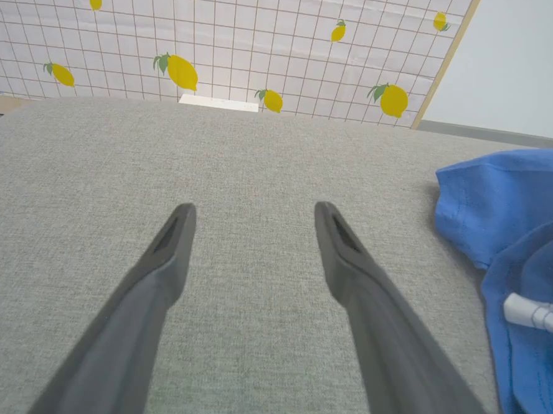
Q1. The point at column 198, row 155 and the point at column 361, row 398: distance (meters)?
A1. 0.219 m

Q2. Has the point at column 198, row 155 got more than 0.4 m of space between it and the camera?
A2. No

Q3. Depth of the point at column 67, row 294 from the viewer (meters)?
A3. 0.165 m

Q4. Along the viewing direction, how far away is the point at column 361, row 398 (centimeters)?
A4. 15.5 cm

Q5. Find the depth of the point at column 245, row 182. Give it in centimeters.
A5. 25.7 cm

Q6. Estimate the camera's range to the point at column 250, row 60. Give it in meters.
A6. 0.779 m

